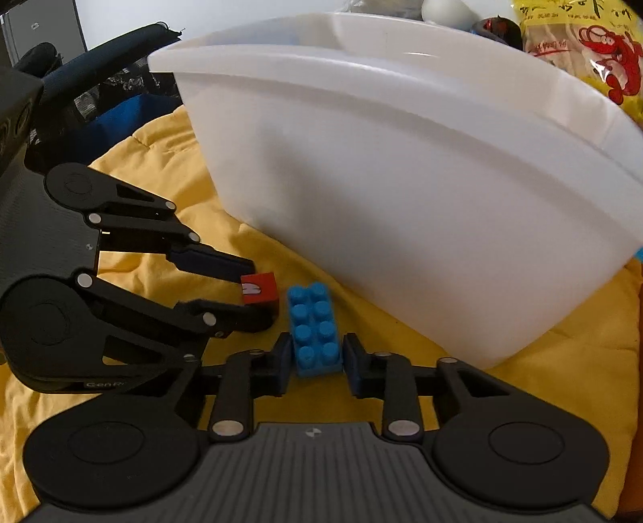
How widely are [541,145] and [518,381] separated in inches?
5.65

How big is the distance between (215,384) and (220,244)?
5.57 inches

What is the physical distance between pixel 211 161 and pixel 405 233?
147 millimetres

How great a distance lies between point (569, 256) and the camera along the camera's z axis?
7.0 cm

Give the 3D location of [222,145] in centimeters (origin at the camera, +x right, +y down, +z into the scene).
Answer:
(-6.0, -7.7, 16.5)

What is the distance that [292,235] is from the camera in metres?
0.187

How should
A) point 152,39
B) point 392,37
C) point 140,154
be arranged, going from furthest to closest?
point 152,39
point 140,154
point 392,37

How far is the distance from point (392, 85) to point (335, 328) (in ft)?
0.340

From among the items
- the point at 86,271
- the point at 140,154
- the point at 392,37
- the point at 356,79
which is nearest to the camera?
the point at 356,79

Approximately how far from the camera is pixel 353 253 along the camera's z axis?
0.509 ft

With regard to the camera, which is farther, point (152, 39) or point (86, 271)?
point (152, 39)

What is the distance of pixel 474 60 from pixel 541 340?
205 millimetres

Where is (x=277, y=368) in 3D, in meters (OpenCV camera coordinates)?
(-0.014, 0.032, 0.095)

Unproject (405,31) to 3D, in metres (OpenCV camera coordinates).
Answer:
(0.069, -0.194, 0.178)

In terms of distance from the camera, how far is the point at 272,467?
4.6cm

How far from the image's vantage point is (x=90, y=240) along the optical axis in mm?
107

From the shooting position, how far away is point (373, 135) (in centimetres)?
9.1

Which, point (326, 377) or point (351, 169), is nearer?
point (351, 169)

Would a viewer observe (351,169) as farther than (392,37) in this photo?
No

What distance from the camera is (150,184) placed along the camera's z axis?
0.846 ft

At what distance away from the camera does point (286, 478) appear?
4.3 centimetres

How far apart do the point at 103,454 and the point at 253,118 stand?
0.453 feet

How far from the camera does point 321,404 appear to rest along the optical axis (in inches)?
5.65
